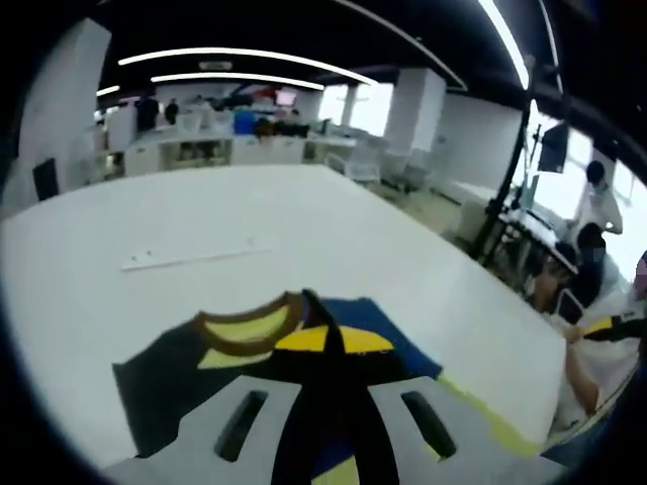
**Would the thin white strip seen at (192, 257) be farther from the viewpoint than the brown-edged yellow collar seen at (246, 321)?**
Yes.

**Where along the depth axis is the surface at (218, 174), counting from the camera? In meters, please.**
0.687

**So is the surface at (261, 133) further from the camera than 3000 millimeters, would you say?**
No.

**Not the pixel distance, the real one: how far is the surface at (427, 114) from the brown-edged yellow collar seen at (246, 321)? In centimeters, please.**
429.9

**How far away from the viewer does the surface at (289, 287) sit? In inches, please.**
11.8

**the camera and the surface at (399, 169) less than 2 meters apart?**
No.

